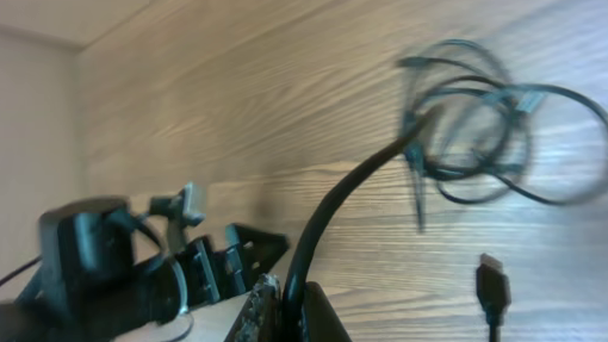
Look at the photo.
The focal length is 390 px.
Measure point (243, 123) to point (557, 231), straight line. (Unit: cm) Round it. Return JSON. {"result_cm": 43}
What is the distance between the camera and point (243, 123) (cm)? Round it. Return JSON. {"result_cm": 61}
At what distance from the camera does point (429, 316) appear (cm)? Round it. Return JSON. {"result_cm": 44}
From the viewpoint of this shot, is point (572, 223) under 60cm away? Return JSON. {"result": true}
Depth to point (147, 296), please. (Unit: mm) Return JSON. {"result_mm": 350}
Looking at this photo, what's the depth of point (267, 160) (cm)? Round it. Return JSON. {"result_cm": 58}
